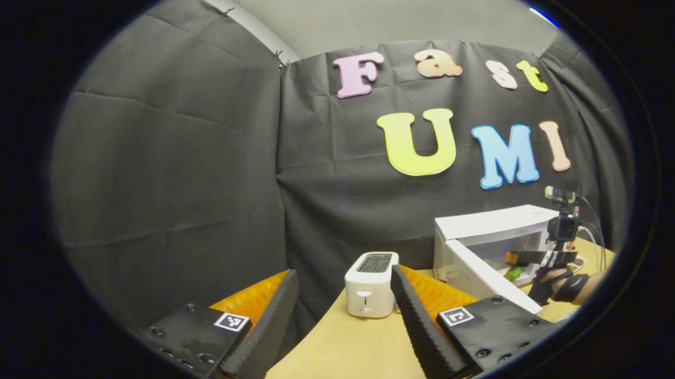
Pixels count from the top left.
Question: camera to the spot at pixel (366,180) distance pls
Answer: 81.8 cm.

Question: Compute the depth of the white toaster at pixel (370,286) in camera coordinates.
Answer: 44.1 cm.

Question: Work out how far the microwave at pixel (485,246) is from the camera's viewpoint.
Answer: 37.9 cm.

